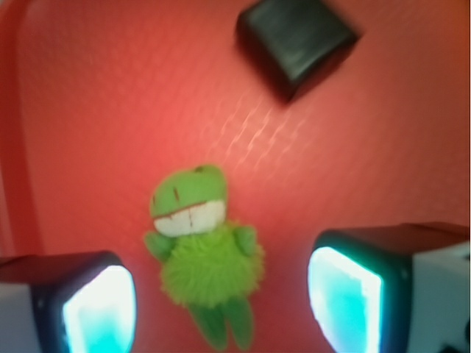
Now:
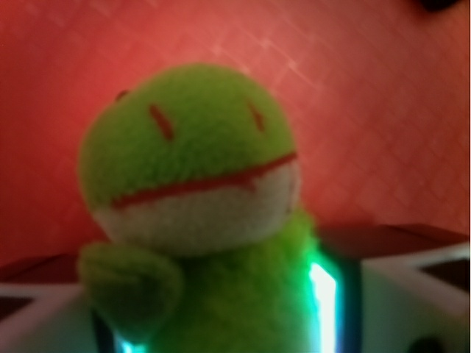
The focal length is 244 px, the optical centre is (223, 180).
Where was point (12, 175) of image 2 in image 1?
[94, 202]
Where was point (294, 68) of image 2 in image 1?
[217, 144]
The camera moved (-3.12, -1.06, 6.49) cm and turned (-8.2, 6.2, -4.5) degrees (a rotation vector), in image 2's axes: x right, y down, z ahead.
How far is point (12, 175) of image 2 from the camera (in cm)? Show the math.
In image 1: (94, 202)
Lens distortion: too large to triangulate
Depth ~ 5.6 cm
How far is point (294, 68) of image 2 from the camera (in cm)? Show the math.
In image 1: (217, 144)
Lens distortion: small
With the camera's turn undone = (217, 144) rotated by (8.2, -6.2, 4.5) degrees = (194, 105)
Shift in x = 194 - 294 = -100 px
Pixels from centre = 194 - 223 = -29 px
Depth = (focal length * move right - pixels from centre * move ahead) / shift = (244 * (-3.12) - (-29) * 6.49) / (-100) = (-761.28 - (-188.21)) / (-100) = -573.07 / (-100) = 5.7 cm
